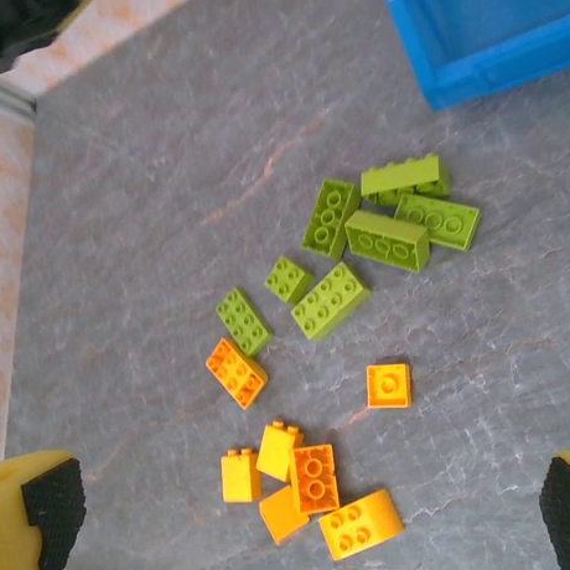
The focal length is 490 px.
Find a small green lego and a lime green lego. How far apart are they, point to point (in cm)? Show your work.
Small green lego: at (381, 238), depth ≈ 37.8 cm
Lime green lego: at (338, 291), depth ≈ 39.9 cm
Gap in the image plane ≈ 5.2 cm
Depth gap = 39.9 - 37.8 = 2.1 cm
Distance = sqrt(gap in the image plane^2 + depth gap^2) = sqrt(5.2^2 + 2.1^2) = 5.6 cm
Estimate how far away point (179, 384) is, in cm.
49.9
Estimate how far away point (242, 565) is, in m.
0.42
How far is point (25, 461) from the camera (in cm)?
8.4
